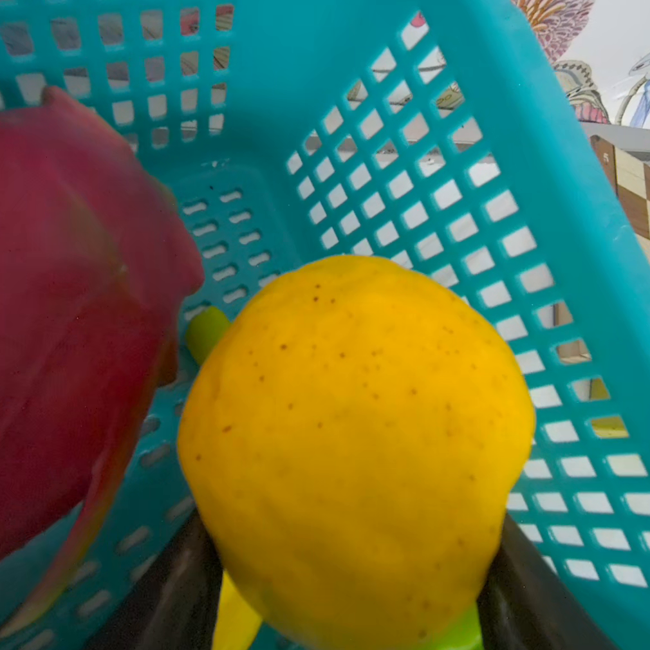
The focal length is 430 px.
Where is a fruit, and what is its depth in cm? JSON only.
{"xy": [357, 426], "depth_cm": 6.9}
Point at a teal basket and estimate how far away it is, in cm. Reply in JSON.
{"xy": [220, 21], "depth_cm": 13.0}
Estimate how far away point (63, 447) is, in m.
0.083
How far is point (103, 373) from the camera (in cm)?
8.8
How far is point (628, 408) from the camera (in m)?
0.114
